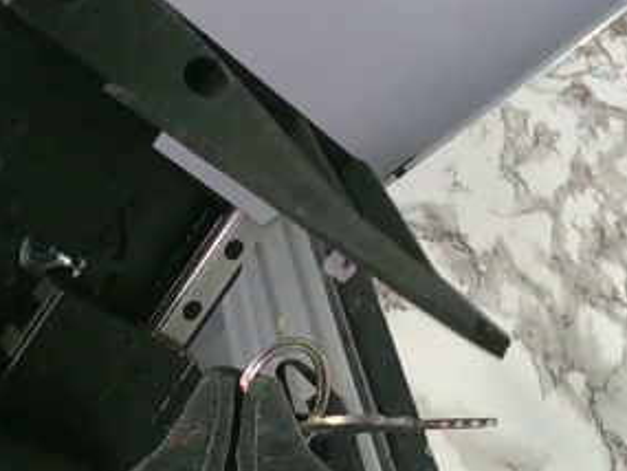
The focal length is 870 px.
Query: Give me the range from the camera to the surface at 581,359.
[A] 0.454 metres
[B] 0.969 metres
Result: A
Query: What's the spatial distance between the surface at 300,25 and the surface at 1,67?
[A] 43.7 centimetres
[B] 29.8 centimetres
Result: A
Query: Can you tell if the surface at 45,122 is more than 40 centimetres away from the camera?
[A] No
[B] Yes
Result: A
